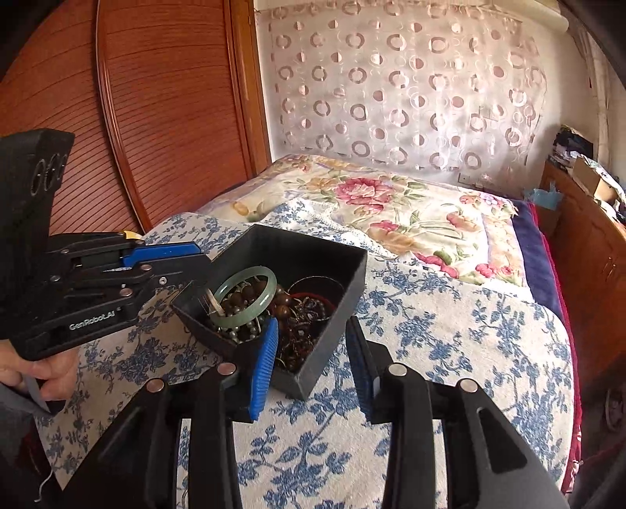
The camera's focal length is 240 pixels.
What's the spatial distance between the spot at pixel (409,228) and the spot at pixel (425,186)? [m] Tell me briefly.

Estimated: 0.416 m.

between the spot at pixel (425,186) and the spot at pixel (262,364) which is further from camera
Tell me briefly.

The spot at pixel (425,186) is the farther one.

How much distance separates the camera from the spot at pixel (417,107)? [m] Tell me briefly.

Its depth is about 1.406 m.

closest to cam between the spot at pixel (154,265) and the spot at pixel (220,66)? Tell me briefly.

Closer: the spot at pixel (154,265)

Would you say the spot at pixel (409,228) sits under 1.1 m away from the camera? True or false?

True

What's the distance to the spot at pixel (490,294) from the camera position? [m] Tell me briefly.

The spot at pixel (490,294) sits about 0.218 m away.

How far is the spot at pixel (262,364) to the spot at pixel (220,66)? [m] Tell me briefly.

Roughly 1.328 m.

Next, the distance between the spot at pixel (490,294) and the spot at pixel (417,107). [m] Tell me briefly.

Approximately 1.800 m.

